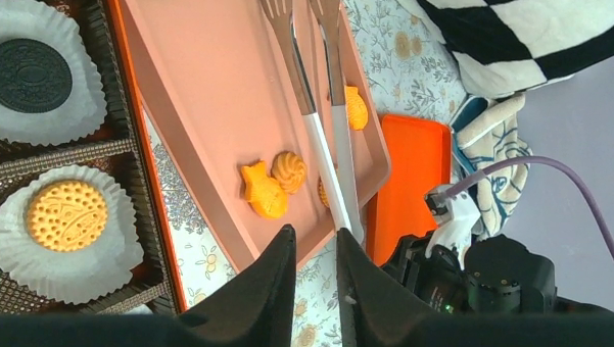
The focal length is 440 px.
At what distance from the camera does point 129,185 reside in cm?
31.2

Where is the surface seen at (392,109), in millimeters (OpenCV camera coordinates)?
(118, -88, 601)

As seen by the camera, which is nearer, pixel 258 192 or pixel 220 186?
pixel 220 186

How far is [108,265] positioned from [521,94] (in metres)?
0.732

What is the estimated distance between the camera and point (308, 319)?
492 mm

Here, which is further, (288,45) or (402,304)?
(288,45)

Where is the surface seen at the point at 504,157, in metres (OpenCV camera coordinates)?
(0.353, -0.028, 0.770)

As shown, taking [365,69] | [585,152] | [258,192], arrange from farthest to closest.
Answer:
[585,152] → [365,69] → [258,192]

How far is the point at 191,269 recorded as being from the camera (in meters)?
0.383

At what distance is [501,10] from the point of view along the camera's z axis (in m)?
0.516

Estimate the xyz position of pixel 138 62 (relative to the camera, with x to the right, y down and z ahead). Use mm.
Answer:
(-120, -79, 318)

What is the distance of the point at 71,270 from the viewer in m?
0.299

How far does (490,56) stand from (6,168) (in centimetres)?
60.5

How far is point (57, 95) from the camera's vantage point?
0.286 m

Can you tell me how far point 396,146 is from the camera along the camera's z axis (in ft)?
1.998

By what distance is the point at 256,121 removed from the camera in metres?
0.408

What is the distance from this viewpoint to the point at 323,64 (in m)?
0.472

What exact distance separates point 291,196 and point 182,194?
0.372 feet

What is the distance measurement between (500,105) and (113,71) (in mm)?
663

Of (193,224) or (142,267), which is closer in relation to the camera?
(142,267)

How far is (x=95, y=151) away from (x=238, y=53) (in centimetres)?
16.2

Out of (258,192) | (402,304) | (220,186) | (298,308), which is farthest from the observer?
(298,308)

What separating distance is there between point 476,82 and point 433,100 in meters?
0.095
